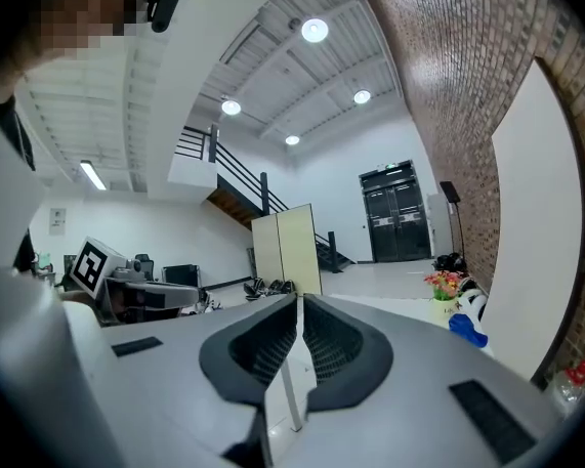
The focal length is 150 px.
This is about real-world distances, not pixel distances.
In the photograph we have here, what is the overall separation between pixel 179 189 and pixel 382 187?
19.477 feet

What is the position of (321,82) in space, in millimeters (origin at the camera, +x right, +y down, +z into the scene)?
(865, -4853, 3554)

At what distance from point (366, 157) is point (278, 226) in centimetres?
429.1

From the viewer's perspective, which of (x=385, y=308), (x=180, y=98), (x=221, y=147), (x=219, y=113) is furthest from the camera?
(x=219, y=113)

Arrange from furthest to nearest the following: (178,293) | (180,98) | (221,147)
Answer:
1. (221,147)
2. (180,98)
3. (178,293)

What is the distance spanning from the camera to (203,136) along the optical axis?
119.68 inches

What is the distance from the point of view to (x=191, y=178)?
8.925ft

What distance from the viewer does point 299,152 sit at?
675.6 cm

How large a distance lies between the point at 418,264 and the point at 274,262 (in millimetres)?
3995

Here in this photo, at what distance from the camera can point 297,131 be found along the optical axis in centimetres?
598.8

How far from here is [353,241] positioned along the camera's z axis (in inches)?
214.86

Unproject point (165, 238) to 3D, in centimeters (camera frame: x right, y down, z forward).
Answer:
(-324.0, 16.2, 334.9)

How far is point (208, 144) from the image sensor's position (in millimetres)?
3193

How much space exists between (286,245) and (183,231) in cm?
284.2

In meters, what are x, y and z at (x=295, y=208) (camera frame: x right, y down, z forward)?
(0.059, -0.510, 3.024)

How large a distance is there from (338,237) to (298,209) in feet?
11.025

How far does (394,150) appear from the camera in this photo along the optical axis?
13.702ft

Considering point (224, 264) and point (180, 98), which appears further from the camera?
point (224, 264)

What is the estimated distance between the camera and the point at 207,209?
4.245 meters

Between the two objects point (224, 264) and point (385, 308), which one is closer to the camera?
point (385, 308)

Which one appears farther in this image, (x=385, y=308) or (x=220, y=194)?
(x=220, y=194)

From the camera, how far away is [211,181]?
10.100ft

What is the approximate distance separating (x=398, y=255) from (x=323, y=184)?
12.921ft
